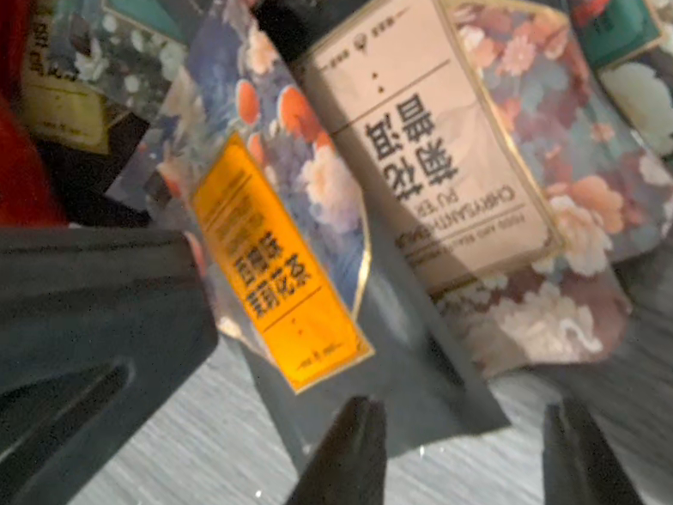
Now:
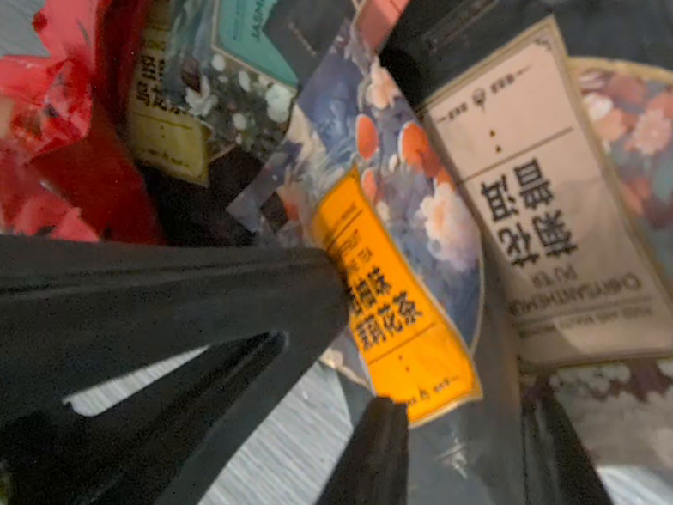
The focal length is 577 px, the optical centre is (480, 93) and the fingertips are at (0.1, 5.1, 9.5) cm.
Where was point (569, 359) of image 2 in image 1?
[453, 280]
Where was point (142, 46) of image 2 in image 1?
[33, 14]
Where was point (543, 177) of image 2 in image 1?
[424, 109]
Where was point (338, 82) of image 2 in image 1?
[219, 47]
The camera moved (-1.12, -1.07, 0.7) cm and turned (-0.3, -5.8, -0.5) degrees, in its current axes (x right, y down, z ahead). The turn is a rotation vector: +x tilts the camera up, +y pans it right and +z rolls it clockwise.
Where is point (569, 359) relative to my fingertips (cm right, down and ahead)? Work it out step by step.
Same point in image 1: (453, 280)
Lens distortion: small
Corrected for the turn = (453, 280) rotated by (0.3, 5.8, 0.5) degrees = (510, 277)
Disparity in y = 277 − 359 = -82 px
Pixels from centre = 277 − 93 = 184 px
Depth = (focal length × move down − pixels from centre × move ahead) ÷ disparity = (577 × (-1.07) − 184 × 0.7) ÷ (-82) = (-617.39 − 128.8) ÷ (-82) = -746.19 ÷ (-82) = 9.1 cm
Right of the camera ≈ 1.4 cm
Down from the camera ≈ 3.9 cm
Offset = (right, down, depth) − fingertips = (1.4, 3.9, 9.1) − (0.1, 5.1, 9.5) = (1.3, -1.2, -0.4) cm
Would the fingertips close on that exact spot? maybe
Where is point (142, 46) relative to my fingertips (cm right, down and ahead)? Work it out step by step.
Same point in image 1: (33, 14)
Lens distortion: small
Corrected for the turn = (33, 14) rotated by (0.3, 5.8, 0.5) degrees = (120, 13)
Disparity in y = 13 − 46 = -33 px
Pixels from centre = 13 − 93 = -80 px
Depth = (focal length × move down − pixels from centre × move ahead) ÷ disparity = (577 × (-1.07) − (-80) × 0.7) ÷ (-33) = (-617.39 − (-56)) ÷ (-33) = -561.39 ÷ (-33) = 17.0 cm
Right of the camera = (x − centre x) × depth ÷ focal length = (142 − 480) × 17.0 ÷ 577 = -10.0 cm
Down from the camera = (y − centre y) × depth ÷ focal length = (46 − 93) × 17.0 ÷ 577 = -1.4 cm
Offset = (right, down, depth) − fingertips = (-10.0, -1.4, 17.0) − (0.1, 5.1, 9.5) = (-10.1, -6.5, 7.5) cm
Would the fingertips close on that exact spot? no
